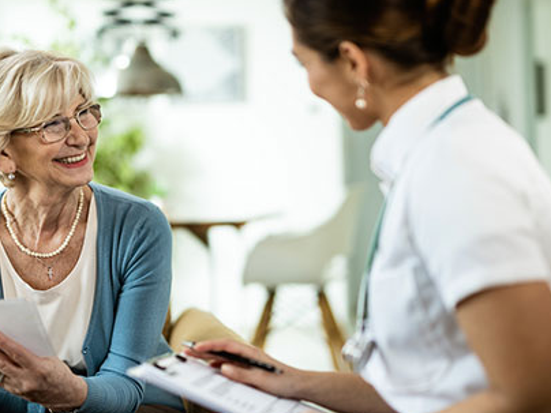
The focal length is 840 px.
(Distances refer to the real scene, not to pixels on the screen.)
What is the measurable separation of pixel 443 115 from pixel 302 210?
17.2 ft

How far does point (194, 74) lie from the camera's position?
21.1 feet

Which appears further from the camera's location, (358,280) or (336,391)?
(358,280)

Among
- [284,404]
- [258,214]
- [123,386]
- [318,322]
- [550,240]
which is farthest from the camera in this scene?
[318,322]

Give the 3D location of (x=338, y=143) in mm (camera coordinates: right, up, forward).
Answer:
(480, 475, 6324)

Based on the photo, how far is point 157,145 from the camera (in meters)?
6.43

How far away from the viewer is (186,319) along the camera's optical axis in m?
2.17

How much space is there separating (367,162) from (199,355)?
519cm

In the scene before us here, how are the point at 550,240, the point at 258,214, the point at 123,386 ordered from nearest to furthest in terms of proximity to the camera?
the point at 550,240, the point at 123,386, the point at 258,214

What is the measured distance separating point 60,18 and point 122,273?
200 inches

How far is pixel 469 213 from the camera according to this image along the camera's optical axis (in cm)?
96

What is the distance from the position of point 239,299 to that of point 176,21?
2192 millimetres

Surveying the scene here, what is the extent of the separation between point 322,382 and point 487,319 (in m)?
0.50

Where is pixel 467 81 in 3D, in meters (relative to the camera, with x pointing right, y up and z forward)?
(1.50, 0.98, 6.53)

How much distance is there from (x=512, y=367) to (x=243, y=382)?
0.57 metres

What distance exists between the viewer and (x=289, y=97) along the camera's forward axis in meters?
6.37

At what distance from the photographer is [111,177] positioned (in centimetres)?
608

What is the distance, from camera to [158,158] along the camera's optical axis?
643 cm

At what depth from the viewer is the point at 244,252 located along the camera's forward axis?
643cm

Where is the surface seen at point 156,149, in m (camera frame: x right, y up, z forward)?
(-0.92, 0.44, 6.43)

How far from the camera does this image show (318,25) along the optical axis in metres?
1.18

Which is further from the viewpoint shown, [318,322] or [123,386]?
[318,322]
